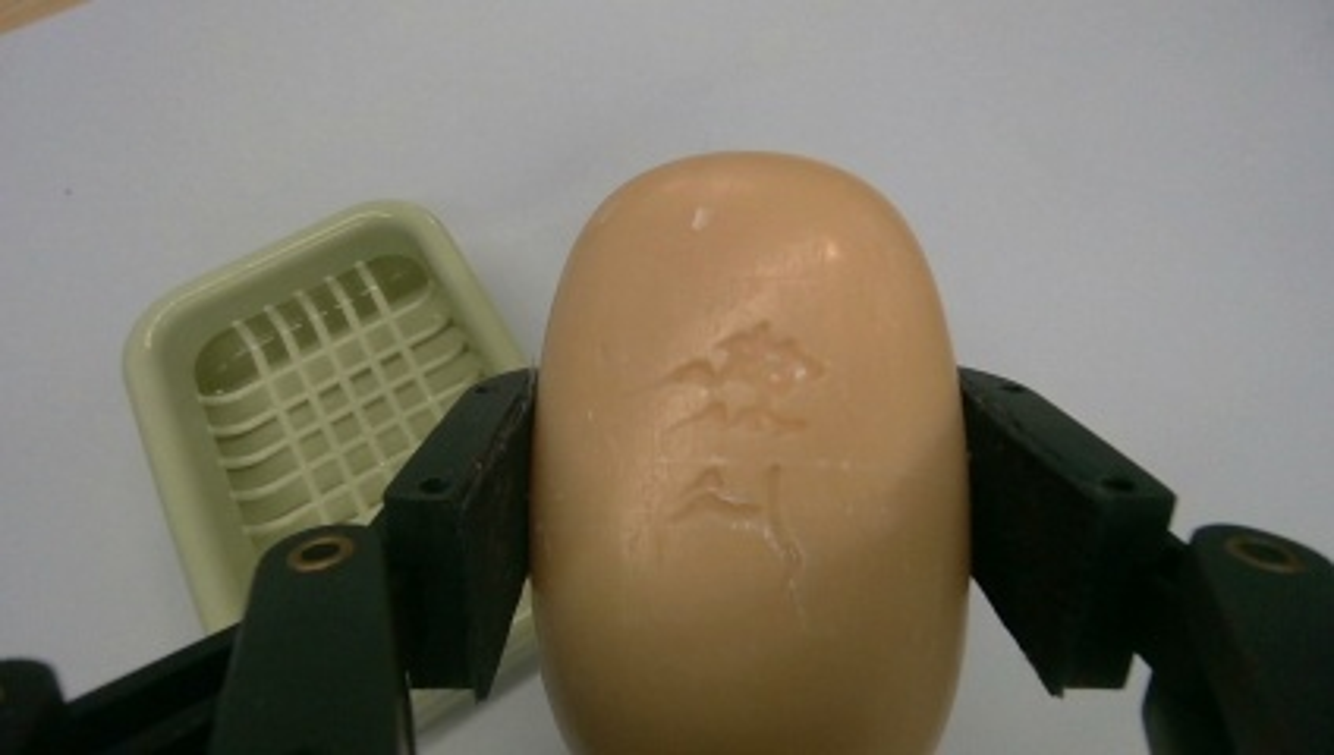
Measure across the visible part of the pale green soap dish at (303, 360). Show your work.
Physical size ≈ 8.5 cm
Edges: (157, 486), (476, 284)
Apparent size = √((476 − 157)² + (486 − 284)²) = 378 px
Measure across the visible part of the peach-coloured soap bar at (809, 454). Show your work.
Physical size ≈ 5.3 cm
Edges: (536, 454), (964, 454)
Apparent size = 964 − 536 = 428 px
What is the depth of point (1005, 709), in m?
0.162
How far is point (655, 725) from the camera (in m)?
0.074
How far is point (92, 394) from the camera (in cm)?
19.6
